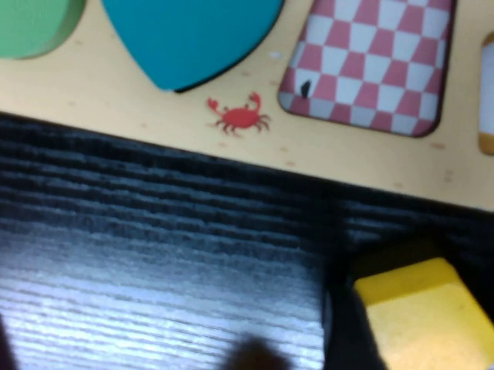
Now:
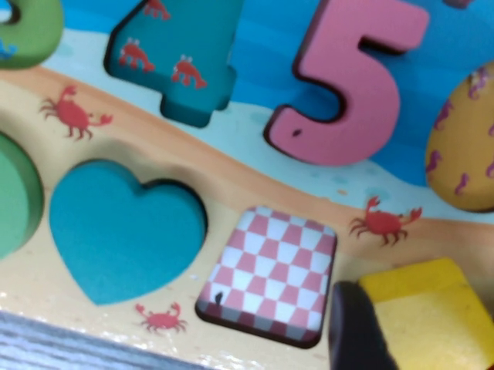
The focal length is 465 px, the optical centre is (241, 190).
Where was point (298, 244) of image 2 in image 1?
[405, 0]
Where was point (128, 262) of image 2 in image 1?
[194, 28]
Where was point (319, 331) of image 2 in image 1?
[435, 119]
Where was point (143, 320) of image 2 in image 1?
[218, 119]
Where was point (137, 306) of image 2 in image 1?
[210, 101]
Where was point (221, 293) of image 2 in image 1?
[308, 82]
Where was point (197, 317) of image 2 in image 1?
[281, 110]
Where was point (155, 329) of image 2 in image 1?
[233, 129]
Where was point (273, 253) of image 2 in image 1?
[373, 17]
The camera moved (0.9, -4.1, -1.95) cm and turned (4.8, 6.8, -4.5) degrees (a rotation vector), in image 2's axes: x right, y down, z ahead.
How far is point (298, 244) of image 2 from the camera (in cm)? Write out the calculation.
In image 1: (405, 0)
Lens distortion: small
Corrected for the turn = (405, 0) rotated by (-4.8, -6.8, 4.5) degrees = (353, 60)
Parallax in y = 60 - 244 = -184 px
Pixels from centre = 60 - 190 = -130 px
Depth = (focal length × move down - pixels from centre × move ahead) / parallax = (465 × (-4.1) - (-130) × (-1.95)) / (-184) = (-1906.5 - 253.5) / (-184) = -2160 / (-184) = 11.7 cm
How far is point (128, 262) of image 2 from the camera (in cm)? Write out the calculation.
In image 1: (194, 28)
Lens distortion: small
Corrected for the turn = (194, 28) rotated by (-4.8, -6.8, 4.5) degrees = (151, 63)
Parallax in y = 63 - 262 = -199 px
Pixels from centre = 63 - 190 = -127 px
Depth = (focal length × move down - pixels from centre × move ahead) / parallax = (465 × (-4.1) - (-127) × (-1.95)) / (-199) = (-1906.5 - 247.65) / (-199) = -2154.15 / (-199) = 10.8 cm
